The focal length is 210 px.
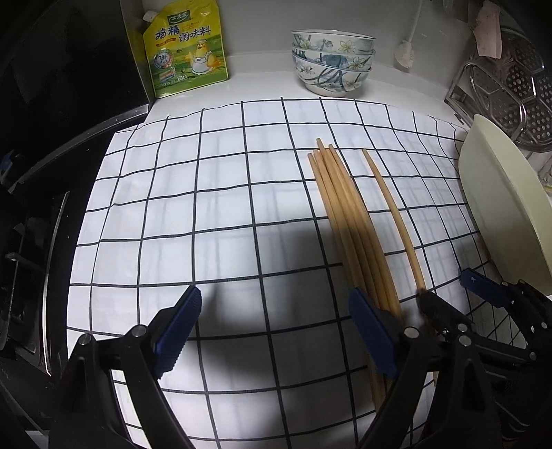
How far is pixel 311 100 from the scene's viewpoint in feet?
0.70

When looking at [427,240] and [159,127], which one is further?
[159,127]

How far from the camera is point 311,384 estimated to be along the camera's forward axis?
10.8cm

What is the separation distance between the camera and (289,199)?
0.553 feet

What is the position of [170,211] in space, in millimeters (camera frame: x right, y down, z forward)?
(-87, -17, 160)

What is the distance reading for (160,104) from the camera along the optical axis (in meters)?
0.25

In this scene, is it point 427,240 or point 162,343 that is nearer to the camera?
point 162,343

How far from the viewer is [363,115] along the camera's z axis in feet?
0.71

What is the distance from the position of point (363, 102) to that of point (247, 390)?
1.040ft

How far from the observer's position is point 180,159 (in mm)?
184

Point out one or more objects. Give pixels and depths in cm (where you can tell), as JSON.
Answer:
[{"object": "dark stove", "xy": [27, 241]}, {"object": "metal steamer rack", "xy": [518, 90]}, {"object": "white cloth", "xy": [193, 207], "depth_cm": 16.2}, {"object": "single chopstick", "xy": [398, 222], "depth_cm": 16.1}, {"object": "cream oval dish", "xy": [500, 193]}, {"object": "yellow seasoning pouch", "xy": [186, 48]}]

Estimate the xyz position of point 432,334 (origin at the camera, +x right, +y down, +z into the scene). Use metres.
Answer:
(0.125, 0.081, 0.119)

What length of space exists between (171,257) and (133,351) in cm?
9.5

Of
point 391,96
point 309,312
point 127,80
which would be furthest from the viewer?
point 391,96

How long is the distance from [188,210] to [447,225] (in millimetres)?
248

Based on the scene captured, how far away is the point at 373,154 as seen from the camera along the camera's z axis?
0.651ft

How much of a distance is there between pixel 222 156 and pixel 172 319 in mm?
154

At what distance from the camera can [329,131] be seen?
206 millimetres
